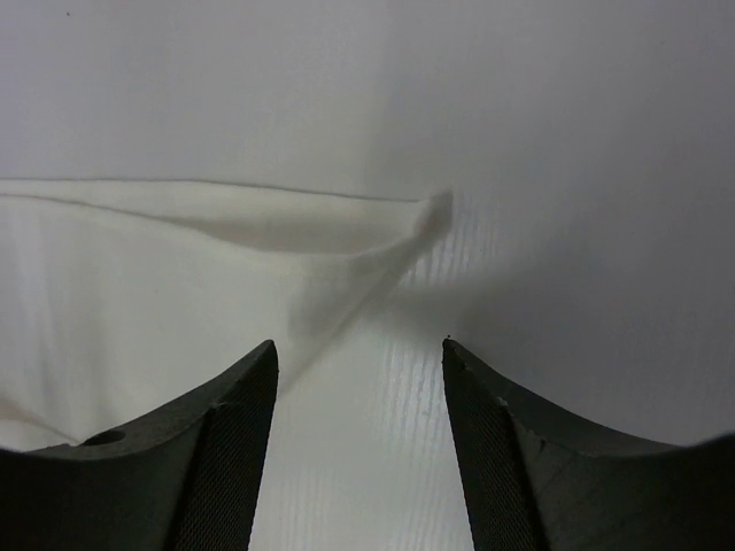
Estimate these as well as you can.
[request] Estimate the distance between the camera and the spot at [420, 300].
[reply] Estimated at 15.6 centimeters.
[request] Quick one: depth of the spot at [466, 357]?
[reply] The camera is 12.2 centimeters from the spot at [466, 357].
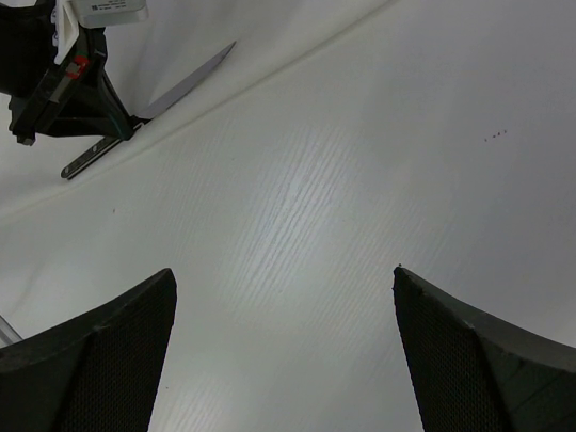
[request] Estimate the distance between the camera and the spot at [338, 226].
[reply] Estimated at 31.7 centimeters.
[request] Quick one: depth of the spot at [499, 4]?
[reply] The camera is 26.6 centimeters from the spot at [499, 4].
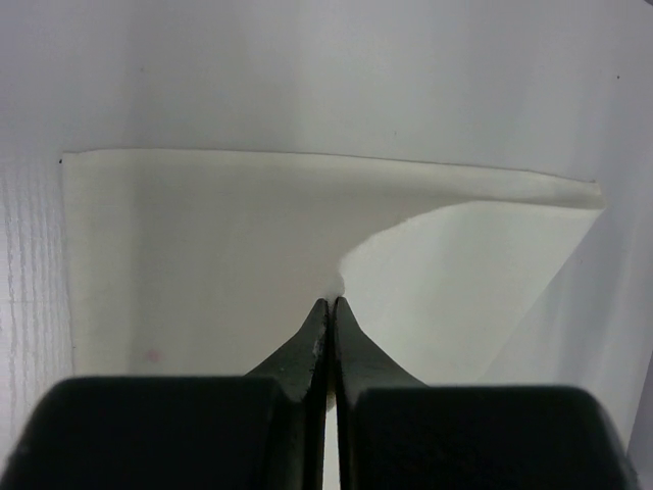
[request] Estimate the distance between the camera and the spot at [576, 259].
[reply] Estimated at 44.7 centimeters.
[request] Quick one: depth of the spot at [424, 71]?
[reply] The camera is 27.6 centimeters from the spot at [424, 71].
